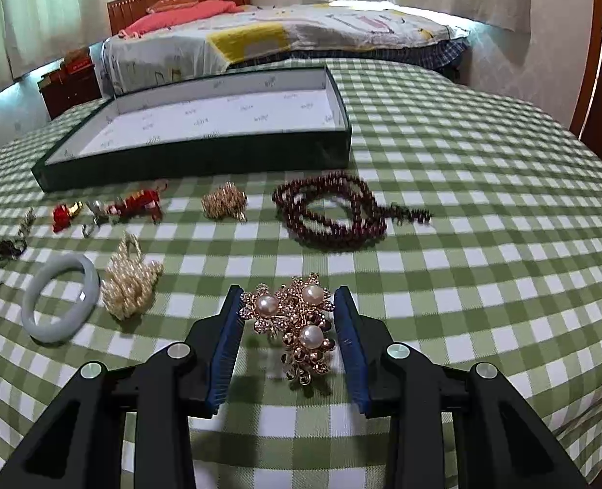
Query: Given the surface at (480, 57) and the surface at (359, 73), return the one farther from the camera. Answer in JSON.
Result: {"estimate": "surface at (480, 57)"}
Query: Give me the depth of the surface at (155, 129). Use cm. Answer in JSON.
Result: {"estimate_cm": 31.2}
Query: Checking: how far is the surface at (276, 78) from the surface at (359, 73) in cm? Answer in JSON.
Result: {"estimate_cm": 14.4}
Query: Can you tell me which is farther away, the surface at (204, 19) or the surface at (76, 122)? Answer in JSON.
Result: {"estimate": "surface at (204, 19)"}
